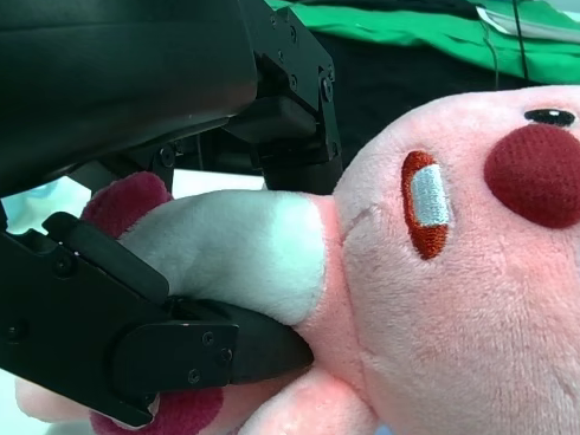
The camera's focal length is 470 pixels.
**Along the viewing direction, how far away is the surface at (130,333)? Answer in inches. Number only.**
3.3

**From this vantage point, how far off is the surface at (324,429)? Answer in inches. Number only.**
3.7

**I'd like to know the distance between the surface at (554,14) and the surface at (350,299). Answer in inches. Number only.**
54.5

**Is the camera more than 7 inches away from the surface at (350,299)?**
No

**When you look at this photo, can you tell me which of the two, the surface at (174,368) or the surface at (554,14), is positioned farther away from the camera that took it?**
surface at (554,14)

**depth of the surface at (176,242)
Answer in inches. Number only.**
4.1

